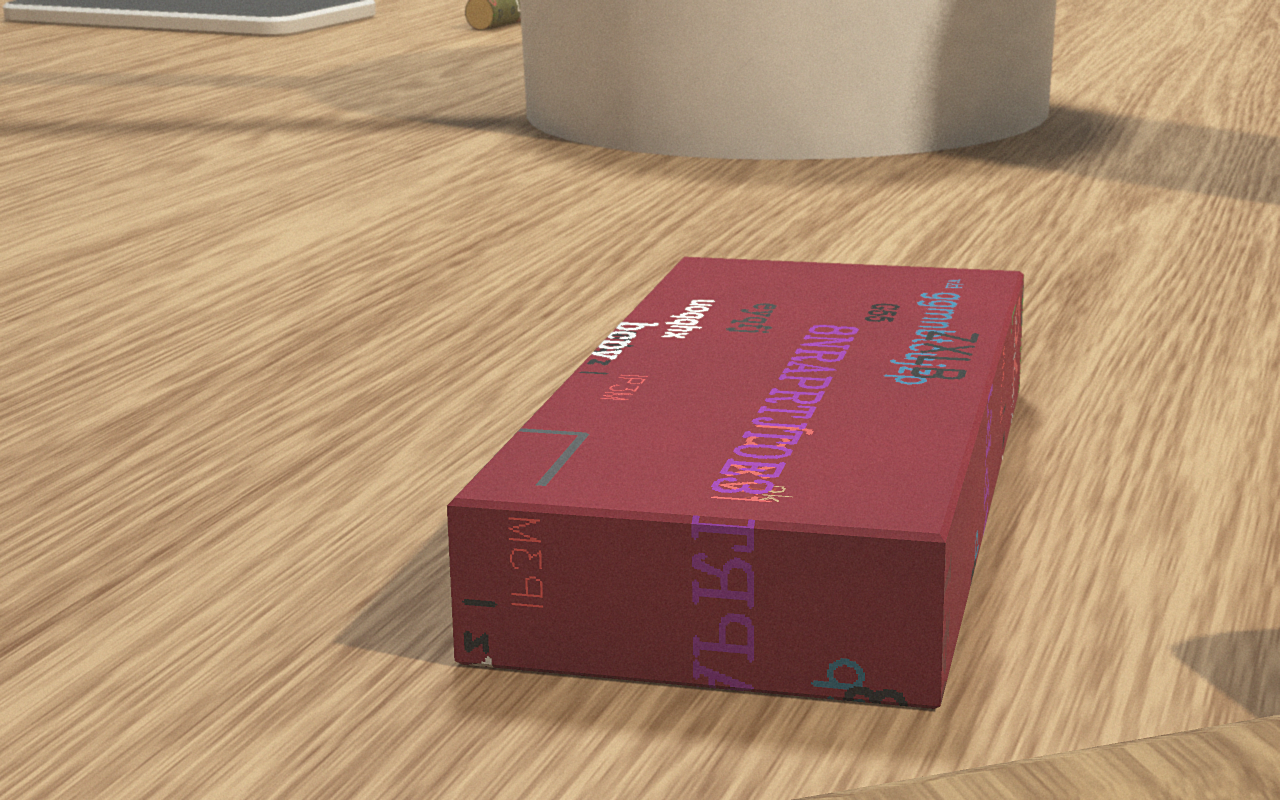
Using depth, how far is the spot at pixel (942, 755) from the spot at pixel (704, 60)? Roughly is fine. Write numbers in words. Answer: fourteen inches
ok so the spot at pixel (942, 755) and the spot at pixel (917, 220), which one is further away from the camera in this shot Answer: the spot at pixel (917, 220)
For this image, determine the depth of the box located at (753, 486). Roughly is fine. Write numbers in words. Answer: ten inches
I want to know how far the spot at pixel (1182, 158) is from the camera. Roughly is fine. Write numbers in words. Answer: twenty-two inches
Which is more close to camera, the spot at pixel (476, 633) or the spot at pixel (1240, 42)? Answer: the spot at pixel (476, 633)
